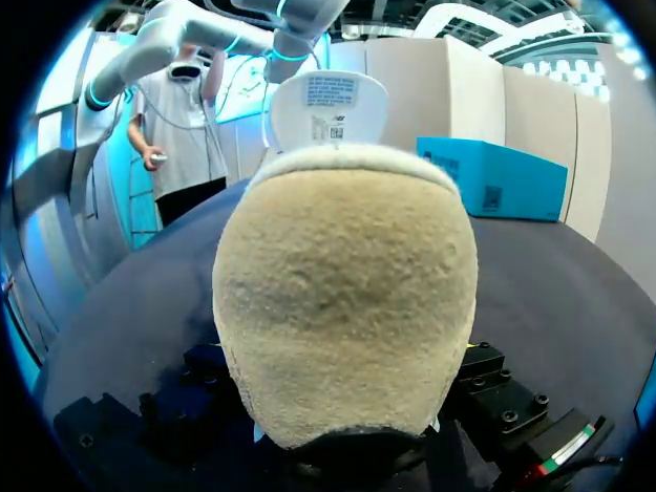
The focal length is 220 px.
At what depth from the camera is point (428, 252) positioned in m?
0.044

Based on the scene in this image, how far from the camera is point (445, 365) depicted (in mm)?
48

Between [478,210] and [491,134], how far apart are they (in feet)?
5.994

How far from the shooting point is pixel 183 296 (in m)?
0.191

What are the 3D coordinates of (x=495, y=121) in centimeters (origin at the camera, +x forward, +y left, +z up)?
(132.2, -147.9, 115.9)

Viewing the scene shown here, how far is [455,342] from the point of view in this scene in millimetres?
49

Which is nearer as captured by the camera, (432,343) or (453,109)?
(432,343)

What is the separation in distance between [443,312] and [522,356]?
0.445ft

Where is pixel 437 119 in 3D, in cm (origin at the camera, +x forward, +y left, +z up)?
(135.2, -81.8, 99.5)

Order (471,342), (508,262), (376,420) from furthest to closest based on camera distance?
1. (508,262)
2. (471,342)
3. (376,420)

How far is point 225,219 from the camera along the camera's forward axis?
1.296 feet

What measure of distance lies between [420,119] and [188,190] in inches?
65.06

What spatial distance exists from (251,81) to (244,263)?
2036mm

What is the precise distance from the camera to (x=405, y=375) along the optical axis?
4.5cm

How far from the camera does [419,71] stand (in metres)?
1.213

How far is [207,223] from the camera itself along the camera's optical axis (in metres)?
0.389

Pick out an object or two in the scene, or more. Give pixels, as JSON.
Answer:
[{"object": "tongue", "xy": [329, 105]}]
